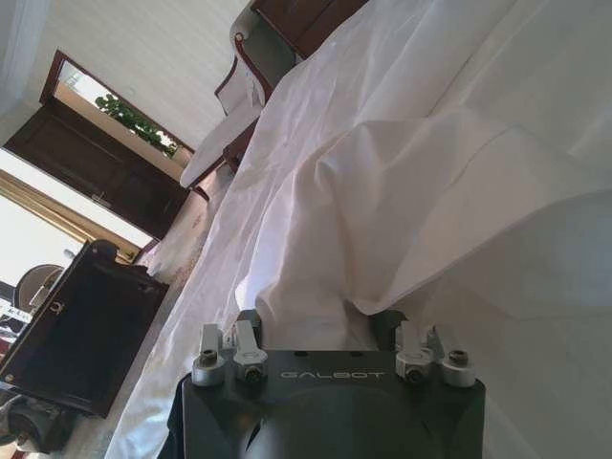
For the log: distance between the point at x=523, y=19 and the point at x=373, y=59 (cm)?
The distance is about 41.7 cm.

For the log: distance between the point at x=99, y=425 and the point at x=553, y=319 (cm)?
The distance is about 332.3 cm.

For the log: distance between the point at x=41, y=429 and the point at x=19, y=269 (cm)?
The distance is about 210.2 cm.

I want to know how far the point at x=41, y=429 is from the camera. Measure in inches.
Depth: 112.9 in.

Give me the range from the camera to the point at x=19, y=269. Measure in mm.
Its depth is about 4201 mm.

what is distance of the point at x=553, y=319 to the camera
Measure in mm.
Approximately 288 mm.

